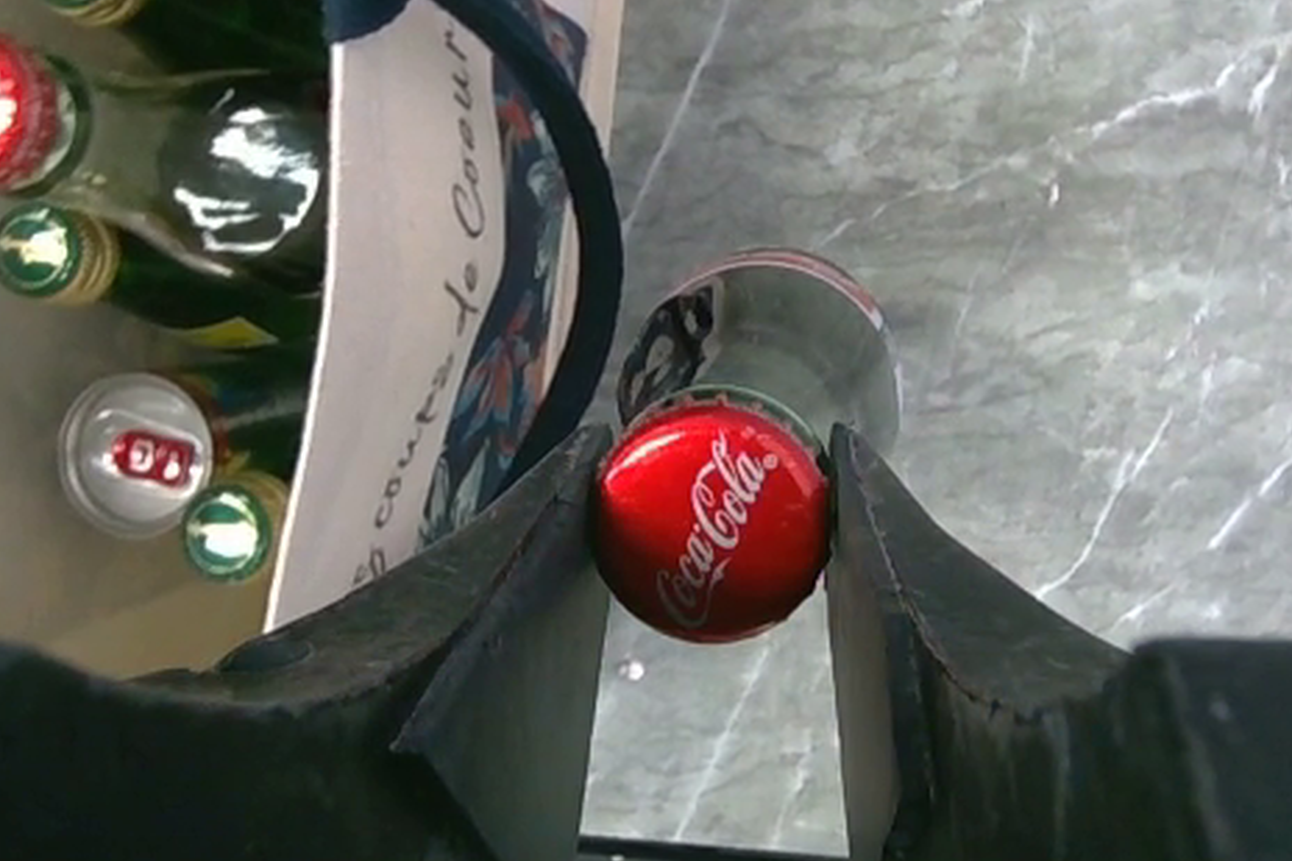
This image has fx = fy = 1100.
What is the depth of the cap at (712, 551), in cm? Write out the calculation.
True size: about 2.9 cm
Endpoints: (712, 397), (712, 642)
Size in the image = 642 - 397 = 245 px
Distance = focal length * true size / size in the image = 1100 * 2.9 / 245 = 13.0 cm
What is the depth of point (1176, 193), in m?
0.44
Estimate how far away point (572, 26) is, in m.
0.40
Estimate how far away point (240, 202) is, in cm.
24.9
